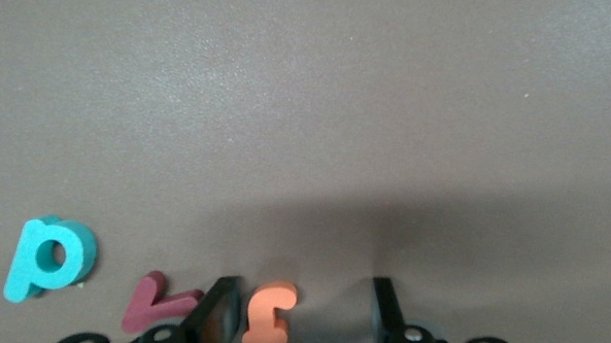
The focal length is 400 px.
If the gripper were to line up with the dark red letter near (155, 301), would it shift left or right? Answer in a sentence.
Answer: To grasp the dark red letter near (155, 301), the jaws have to slide left.
